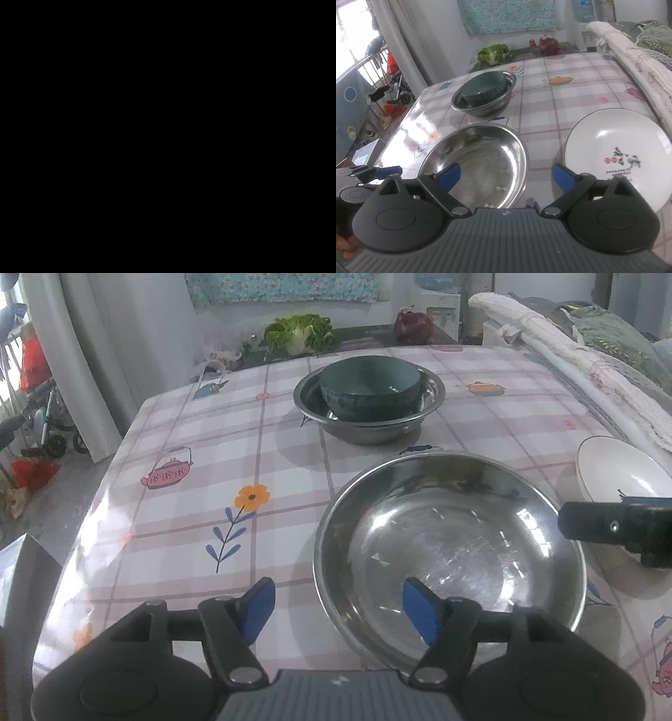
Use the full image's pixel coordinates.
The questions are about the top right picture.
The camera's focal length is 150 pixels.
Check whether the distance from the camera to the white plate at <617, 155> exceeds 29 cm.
no
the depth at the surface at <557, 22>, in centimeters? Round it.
160 cm
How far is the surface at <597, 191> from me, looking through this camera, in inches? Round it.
3 in
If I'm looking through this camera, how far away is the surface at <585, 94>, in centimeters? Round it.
32 cm
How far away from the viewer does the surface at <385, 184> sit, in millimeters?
68 mm
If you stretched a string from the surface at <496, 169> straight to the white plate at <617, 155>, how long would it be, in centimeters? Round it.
19 cm
